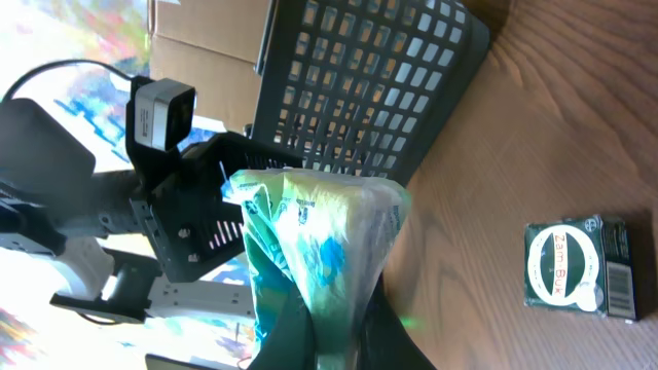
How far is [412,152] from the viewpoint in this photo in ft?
1.744

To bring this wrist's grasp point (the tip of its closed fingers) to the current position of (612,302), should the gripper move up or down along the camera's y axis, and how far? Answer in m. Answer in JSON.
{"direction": "down", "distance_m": 0.037}

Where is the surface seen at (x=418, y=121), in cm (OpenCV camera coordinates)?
(13.7, -9.1, 49.2)

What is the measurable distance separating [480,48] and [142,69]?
2.752 feet

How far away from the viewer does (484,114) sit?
407 mm

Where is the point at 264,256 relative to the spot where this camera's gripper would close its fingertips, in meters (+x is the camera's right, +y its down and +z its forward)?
(-0.019, -0.012, 0.009)

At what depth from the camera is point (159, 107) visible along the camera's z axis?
22.0 centimetres

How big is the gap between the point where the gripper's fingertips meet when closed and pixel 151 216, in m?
0.175

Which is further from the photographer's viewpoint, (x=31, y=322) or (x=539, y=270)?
(x=31, y=322)

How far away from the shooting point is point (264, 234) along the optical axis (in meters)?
0.097

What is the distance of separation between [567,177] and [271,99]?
13.30 inches

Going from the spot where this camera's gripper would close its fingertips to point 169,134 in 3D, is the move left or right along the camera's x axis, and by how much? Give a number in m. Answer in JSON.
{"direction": "left", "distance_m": 0.110}

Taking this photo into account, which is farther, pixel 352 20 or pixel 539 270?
pixel 352 20

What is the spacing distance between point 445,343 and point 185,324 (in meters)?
1.529

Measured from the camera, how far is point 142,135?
0.753 feet

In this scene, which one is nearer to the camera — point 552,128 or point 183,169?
point 183,169

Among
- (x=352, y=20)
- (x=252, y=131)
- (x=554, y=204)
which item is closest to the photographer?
(x=554, y=204)

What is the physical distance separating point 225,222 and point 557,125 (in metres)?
0.295

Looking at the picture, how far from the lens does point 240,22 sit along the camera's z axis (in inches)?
32.02

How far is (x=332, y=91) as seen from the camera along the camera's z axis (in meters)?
0.451

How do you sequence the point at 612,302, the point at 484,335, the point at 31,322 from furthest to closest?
the point at 31,322 → the point at 484,335 → the point at 612,302

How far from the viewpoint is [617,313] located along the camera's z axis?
0.650 feet

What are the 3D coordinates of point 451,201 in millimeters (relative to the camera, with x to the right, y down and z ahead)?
(163, 24, 433)

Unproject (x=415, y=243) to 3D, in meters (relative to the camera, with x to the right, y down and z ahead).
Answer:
(0.134, 0.090, 0.499)

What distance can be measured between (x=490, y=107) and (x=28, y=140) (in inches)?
17.45

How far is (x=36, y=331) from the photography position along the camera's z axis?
156.9 centimetres

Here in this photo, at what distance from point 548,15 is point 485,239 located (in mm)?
240
